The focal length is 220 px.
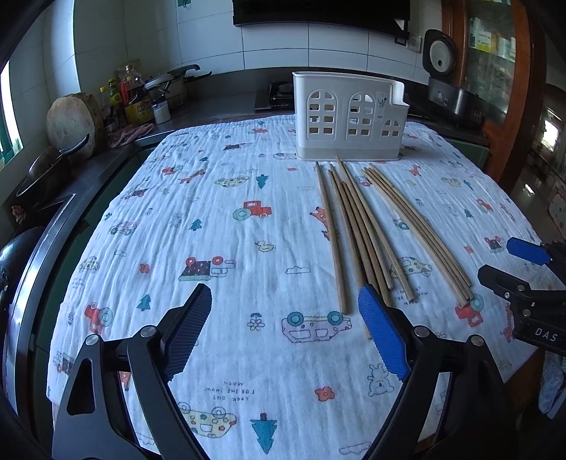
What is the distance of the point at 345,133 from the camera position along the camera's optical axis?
31.2 cm

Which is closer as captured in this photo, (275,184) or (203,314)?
(203,314)

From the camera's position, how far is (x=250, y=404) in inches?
4.54

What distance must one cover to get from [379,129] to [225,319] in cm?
34.3

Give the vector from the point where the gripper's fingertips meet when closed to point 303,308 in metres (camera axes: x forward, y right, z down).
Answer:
(0.040, 0.015, 0.031)

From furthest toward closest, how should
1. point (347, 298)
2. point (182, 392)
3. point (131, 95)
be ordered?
point (131, 95), point (347, 298), point (182, 392)

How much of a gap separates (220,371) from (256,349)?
3.4 centimetres

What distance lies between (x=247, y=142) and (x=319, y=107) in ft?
0.60

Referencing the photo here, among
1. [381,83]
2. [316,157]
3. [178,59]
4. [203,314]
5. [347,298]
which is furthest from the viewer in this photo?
[178,59]

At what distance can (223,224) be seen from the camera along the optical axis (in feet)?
0.80

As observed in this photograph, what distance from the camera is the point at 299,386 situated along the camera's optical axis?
4.95 inches

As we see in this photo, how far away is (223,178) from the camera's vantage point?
315 mm

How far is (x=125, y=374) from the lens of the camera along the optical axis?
11.7 centimetres

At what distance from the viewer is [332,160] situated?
340 mm

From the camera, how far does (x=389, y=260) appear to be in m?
0.20

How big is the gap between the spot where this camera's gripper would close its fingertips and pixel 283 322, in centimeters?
5.1

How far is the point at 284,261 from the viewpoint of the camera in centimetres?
20.6

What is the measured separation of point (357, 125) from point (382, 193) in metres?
0.12

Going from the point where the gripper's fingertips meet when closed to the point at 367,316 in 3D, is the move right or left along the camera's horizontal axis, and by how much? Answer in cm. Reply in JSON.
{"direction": "right", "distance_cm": 4.2}

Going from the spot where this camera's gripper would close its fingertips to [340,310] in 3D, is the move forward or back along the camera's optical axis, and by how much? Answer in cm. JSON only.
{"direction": "forward", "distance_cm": 3.5}

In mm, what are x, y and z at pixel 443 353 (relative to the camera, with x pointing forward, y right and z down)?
(53, 56, 45)

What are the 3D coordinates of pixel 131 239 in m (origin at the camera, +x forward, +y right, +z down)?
(0.227, -0.195, 0.014)

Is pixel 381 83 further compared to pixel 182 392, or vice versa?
pixel 381 83

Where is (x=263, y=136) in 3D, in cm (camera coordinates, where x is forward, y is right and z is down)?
(43.1, -4.6, -19.4)

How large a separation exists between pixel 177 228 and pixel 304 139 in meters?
0.23

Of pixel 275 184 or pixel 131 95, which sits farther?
pixel 131 95

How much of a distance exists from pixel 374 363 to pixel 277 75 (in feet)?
3.85
